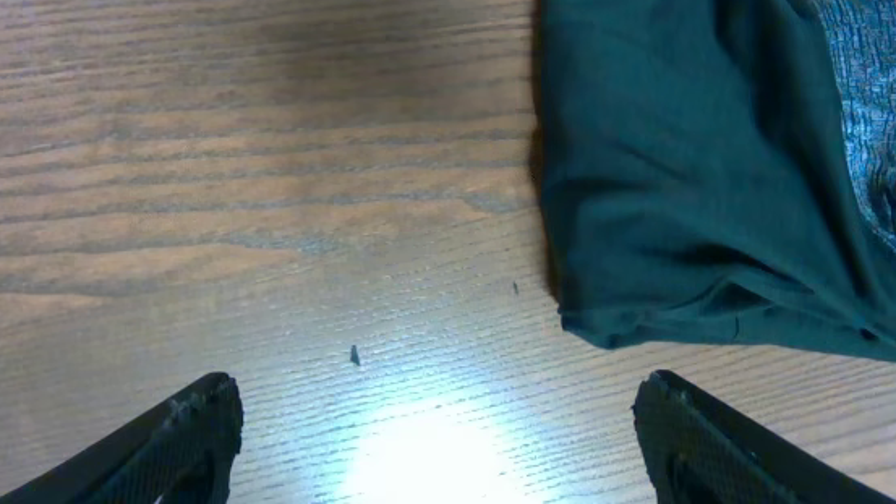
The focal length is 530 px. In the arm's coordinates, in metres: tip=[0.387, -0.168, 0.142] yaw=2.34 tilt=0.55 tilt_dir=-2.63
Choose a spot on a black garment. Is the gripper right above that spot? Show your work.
Black garment: pixel (716, 245)
Spot straight below the gripper: (390, 309)
Error right in the image: about 0.154 m
Error up in the image: about 0.030 m
Image right, in the arm's axes = (cos(yaw), sin(yaw)) = (cos(2.34), sin(2.34)) = (-0.696, 0.718)
Image up, in the arm's axes = (-sin(yaw), cos(yaw)) = (-0.718, -0.696)
Move = error right * image right + error up * image up = 0.154 * (-0.696, 0.718) + 0.030 * (-0.718, -0.696) = (-0.129, 0.090) m
Goal = tip + move = (0.387, -0.168) + (-0.129, 0.090) = (0.258, -0.078) m
Length of the move = sqrt((-0.129)^2 + 0.090^2) = 0.157 m
Lined up (within 0.02 m)? 0.157 >= 0.02, so no
